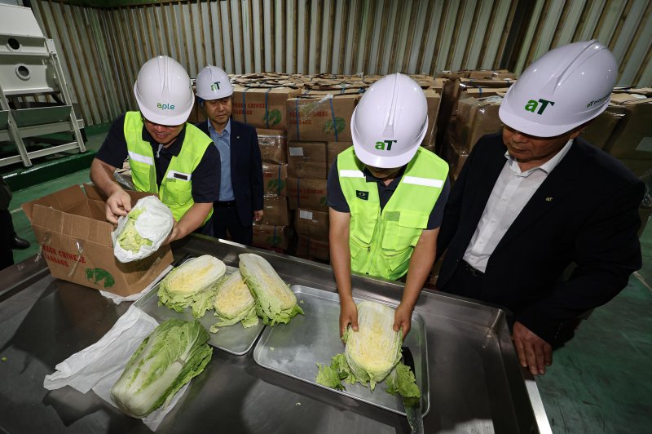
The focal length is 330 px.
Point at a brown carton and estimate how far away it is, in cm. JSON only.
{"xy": [87, 244], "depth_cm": 94.9}
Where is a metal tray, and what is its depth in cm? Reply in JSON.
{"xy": [327, 343], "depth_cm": 93.4}
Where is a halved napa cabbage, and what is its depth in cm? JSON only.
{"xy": [371, 355], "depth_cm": 83.4}
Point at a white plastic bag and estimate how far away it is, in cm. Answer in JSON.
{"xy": [144, 228], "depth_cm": 90.7}
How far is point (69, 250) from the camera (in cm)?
98.1
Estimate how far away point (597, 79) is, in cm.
88.6
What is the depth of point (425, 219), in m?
1.081
